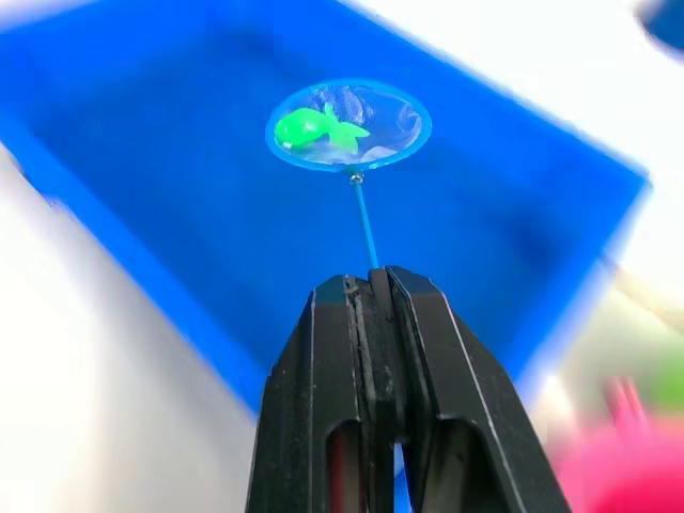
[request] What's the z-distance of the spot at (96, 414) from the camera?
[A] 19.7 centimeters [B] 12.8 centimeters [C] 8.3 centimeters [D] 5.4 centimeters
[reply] A
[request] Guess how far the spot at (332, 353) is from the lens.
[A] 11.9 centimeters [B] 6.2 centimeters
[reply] B
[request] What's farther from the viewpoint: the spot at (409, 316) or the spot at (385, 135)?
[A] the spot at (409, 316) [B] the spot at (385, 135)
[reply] B
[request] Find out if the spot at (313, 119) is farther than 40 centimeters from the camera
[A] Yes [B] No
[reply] B
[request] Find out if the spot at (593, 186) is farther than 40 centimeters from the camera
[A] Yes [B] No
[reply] B
